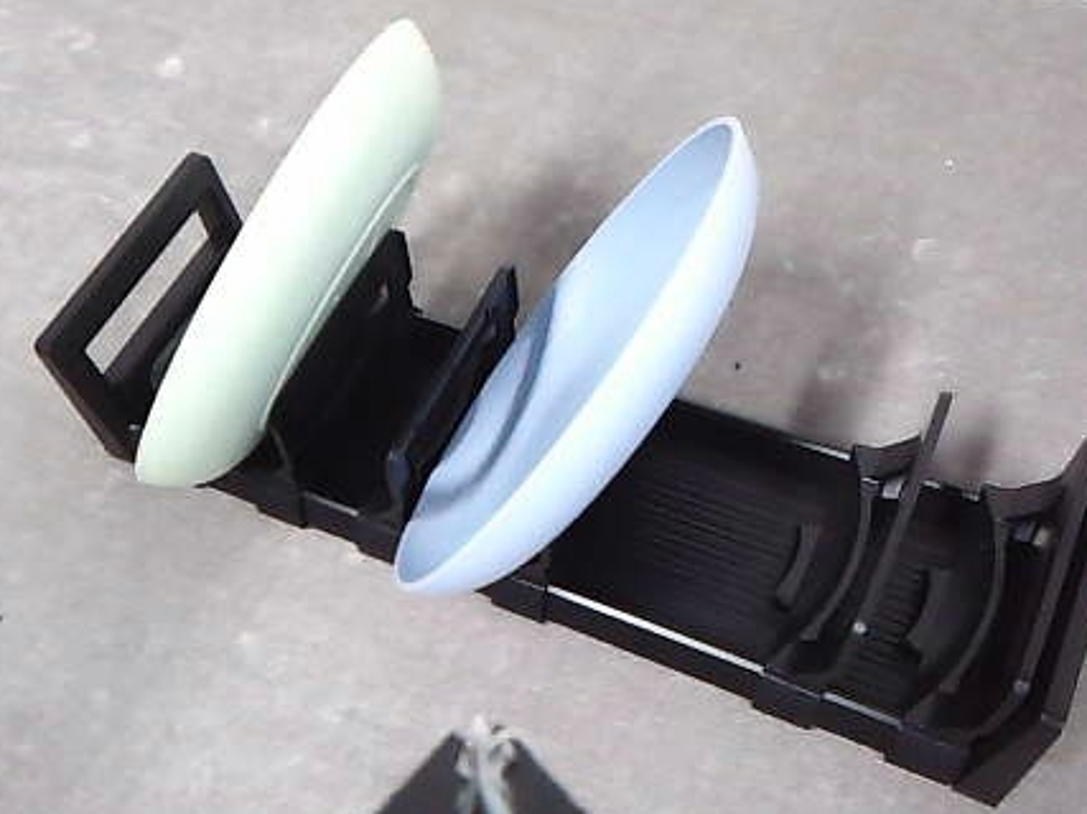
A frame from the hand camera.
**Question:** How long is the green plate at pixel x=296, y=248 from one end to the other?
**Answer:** 17.1 cm

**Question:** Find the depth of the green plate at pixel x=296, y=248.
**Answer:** 33.4 cm

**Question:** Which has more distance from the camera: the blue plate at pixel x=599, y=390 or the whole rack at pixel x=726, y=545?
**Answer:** The whole rack

